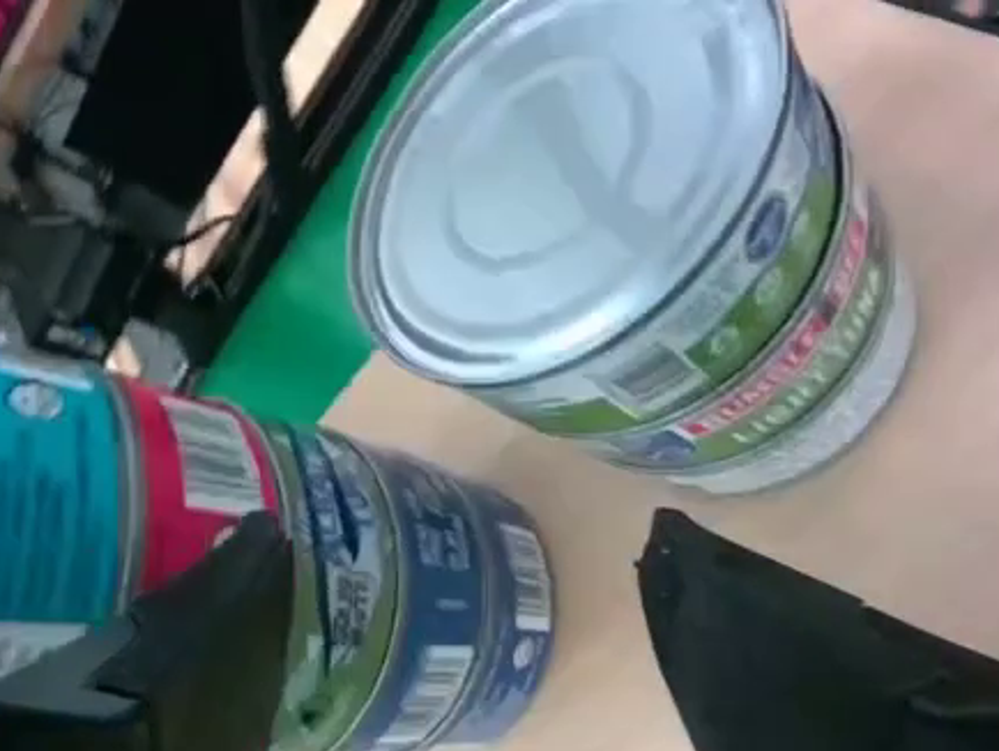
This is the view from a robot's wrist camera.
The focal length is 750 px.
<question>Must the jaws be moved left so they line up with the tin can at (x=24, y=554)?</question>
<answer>yes</answer>
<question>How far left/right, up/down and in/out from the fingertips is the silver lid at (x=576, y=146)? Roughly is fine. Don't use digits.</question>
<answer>two centimetres to the right, then six centimetres up, then five centimetres forward</answer>
